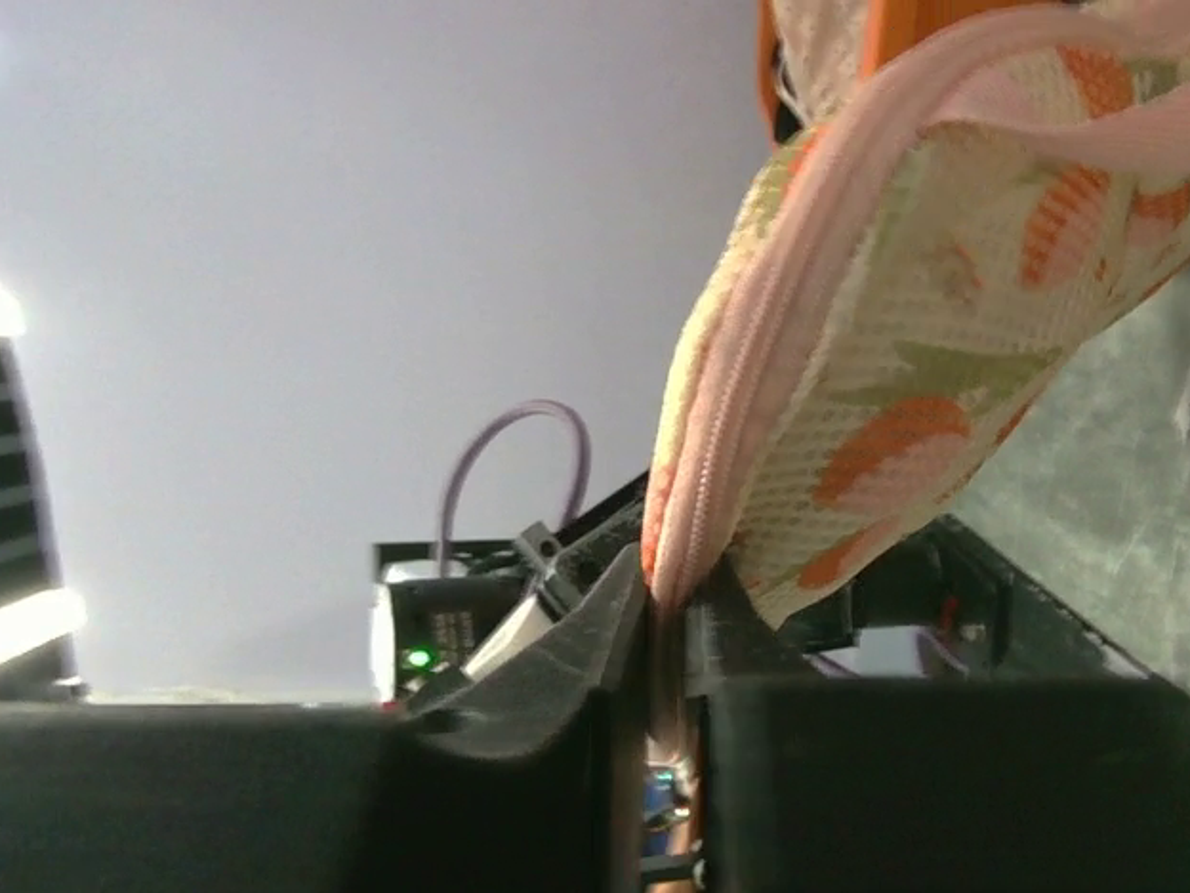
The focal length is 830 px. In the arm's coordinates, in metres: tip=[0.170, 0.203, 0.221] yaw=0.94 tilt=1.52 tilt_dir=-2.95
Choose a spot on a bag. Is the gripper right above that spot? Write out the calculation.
Bag: pixel (918, 344)
Where the gripper would land: right of the picture
Error right in the picture ≈ 0.012 m (measured parallel to the ground, though from here the point appears left of the landing spot)
Error up in the picture ≈ 0.038 m
Picture right, in the arm's axes = (cos(yaw), sin(yaw)) = (cos(0.94), sin(0.94)) = (0.590, 0.808)
Picture up, in the arm's axes = (-sin(yaw), cos(yaw)) = (-0.808, 0.590)
Move = error right × picture right + error up × picture up = 0.012 × (0.590, 0.808) + 0.038 × (-0.808, 0.590) = (-0.024, 0.032) m
Goal = tip + move = (0.170, 0.203) + (-0.024, 0.032) = (0.146, 0.235) m
Distance to move = √((-0.024)² + 0.032²) = 0.040 m
Lined up (within 0.02 m)? 0.040 ≥ 0.02, so no
